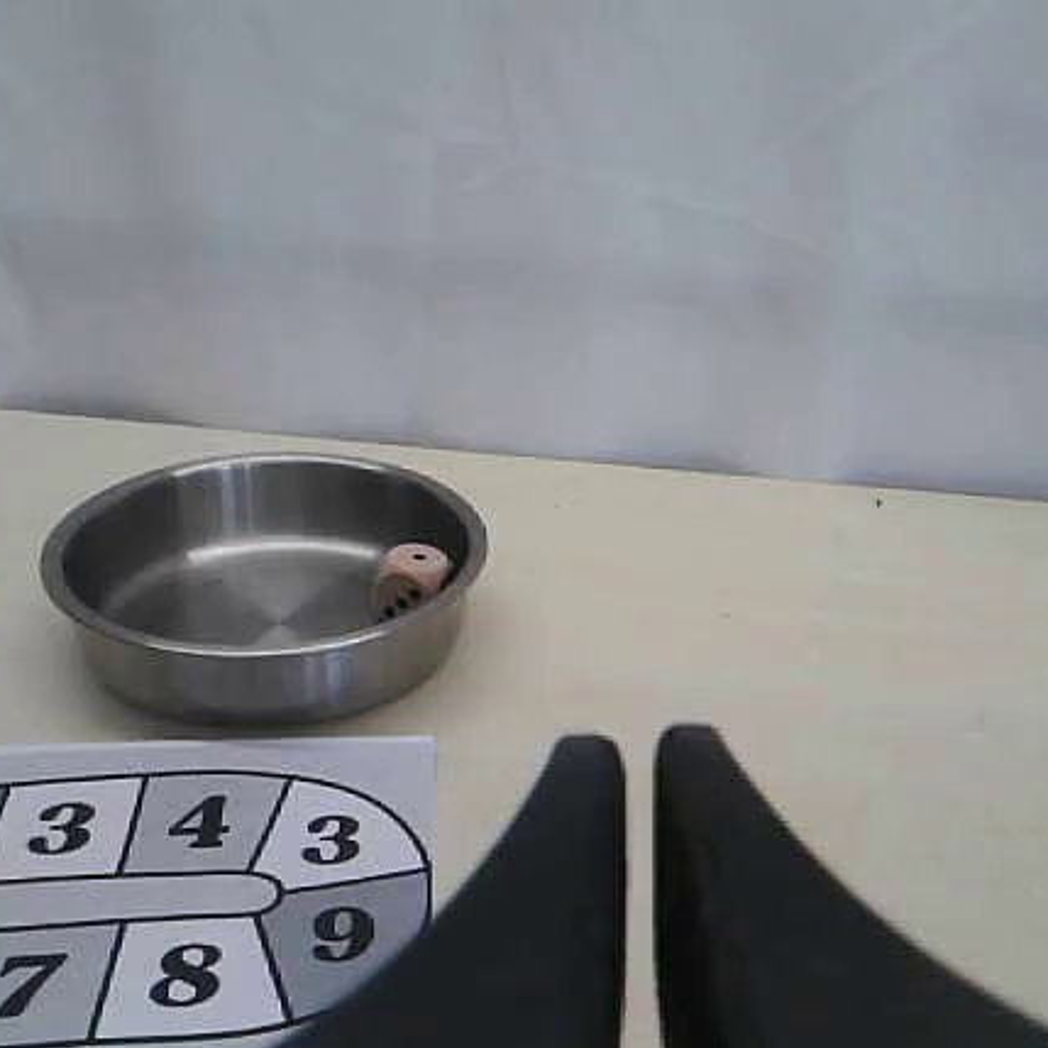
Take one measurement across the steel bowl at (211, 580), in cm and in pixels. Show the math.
True span: about 16.1 cm
Opposite edges: (45, 588), (467, 588)
Span in pixels = 467 - 45 = 422 px
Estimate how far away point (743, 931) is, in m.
0.078
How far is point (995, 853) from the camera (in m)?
0.436
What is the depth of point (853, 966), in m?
0.073
